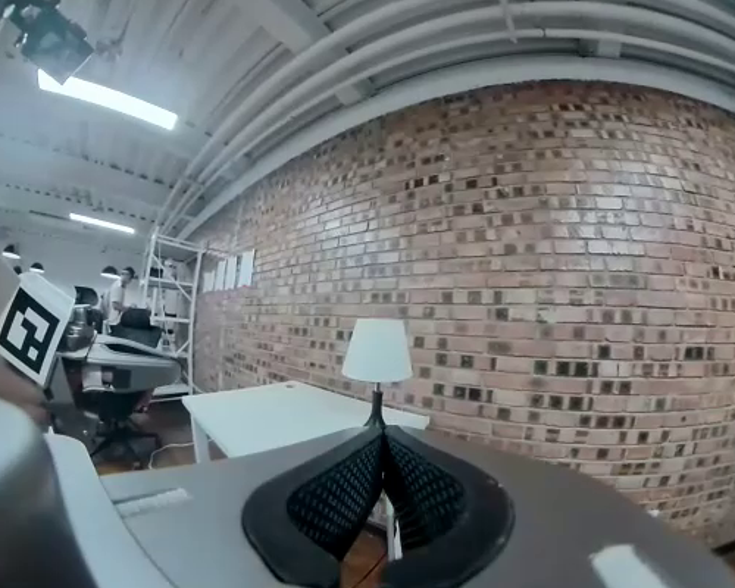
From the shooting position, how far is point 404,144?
3.557 feet

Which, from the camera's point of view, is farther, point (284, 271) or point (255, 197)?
point (255, 197)

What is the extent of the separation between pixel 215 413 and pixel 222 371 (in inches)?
53.43

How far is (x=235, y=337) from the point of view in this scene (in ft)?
5.430

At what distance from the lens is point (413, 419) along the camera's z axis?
0.742m

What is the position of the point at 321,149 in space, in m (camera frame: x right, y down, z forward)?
(-0.343, -1.051, 1.477)

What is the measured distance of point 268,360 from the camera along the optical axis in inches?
53.81

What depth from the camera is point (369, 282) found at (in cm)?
103.7

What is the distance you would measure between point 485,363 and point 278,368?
1.174 metres

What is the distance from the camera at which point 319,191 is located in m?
1.368

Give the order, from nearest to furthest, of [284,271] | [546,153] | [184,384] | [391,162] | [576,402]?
[576,402] → [546,153] → [391,162] → [284,271] → [184,384]

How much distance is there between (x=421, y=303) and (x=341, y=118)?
1498 mm

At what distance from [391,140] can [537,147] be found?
2.466 feet

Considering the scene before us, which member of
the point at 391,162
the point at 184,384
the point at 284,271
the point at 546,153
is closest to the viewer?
the point at 546,153

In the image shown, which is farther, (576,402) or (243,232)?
(243,232)

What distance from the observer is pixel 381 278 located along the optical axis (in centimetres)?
100.8

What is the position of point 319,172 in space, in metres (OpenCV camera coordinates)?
(-0.327, -0.821, 1.418)

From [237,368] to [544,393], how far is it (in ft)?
6.416

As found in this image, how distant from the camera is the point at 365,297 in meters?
1.037

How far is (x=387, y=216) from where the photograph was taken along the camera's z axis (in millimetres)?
1052

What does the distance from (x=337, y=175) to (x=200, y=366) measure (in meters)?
2.351

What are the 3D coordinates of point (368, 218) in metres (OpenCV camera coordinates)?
(0.001, -0.386, 1.114)
